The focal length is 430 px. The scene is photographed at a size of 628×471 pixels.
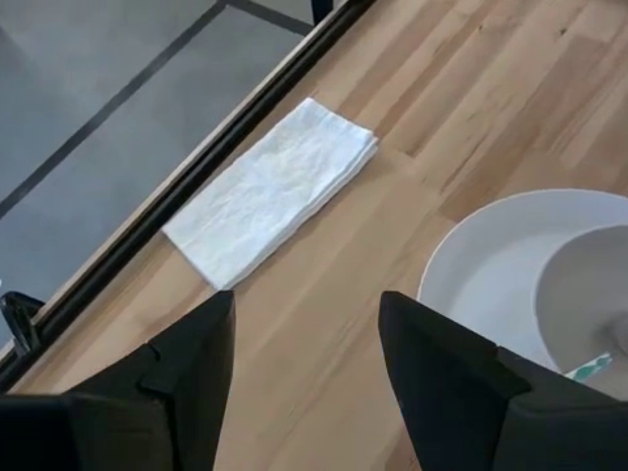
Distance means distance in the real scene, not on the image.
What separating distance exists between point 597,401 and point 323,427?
335 mm

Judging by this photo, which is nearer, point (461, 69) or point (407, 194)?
point (407, 194)

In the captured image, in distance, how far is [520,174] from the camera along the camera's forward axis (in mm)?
449

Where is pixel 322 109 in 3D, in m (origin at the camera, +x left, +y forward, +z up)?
(-0.009, 0.504, 0.149)

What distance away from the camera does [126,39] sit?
203.3 centimetres

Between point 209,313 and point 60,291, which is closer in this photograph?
point 209,313

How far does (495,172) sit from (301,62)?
272 mm

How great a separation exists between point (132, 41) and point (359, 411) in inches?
86.67

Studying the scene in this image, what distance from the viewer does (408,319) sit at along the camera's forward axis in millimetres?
90

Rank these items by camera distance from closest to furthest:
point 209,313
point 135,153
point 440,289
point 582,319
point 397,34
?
point 209,313 → point 582,319 → point 440,289 → point 397,34 → point 135,153

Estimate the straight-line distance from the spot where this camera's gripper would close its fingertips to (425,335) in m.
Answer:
0.03

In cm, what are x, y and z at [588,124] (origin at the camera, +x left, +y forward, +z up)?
(-28.5, 46.6, 11.5)

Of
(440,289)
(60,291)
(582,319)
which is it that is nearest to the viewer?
(582,319)

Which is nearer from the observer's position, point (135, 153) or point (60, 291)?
point (60, 291)

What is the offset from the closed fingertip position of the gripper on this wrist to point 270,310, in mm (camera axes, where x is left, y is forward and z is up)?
(45, 306, -54)

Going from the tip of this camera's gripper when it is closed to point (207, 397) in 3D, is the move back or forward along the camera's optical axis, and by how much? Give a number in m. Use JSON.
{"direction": "back", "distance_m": 0.036}

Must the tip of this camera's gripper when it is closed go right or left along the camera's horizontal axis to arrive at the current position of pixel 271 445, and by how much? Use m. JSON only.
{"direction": "left", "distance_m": 0.038}

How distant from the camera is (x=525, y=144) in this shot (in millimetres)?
464

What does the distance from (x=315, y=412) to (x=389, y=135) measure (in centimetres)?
30.7

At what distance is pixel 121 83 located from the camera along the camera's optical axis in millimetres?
1889

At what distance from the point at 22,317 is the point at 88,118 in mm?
1692

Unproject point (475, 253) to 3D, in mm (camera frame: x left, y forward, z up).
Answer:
(-150, 409, -17)

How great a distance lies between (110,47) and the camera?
6.639 ft

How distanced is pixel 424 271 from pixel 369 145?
0.512ft

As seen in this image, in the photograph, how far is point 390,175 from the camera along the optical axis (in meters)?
0.47

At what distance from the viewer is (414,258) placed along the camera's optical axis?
0.42 metres

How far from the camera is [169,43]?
1963mm
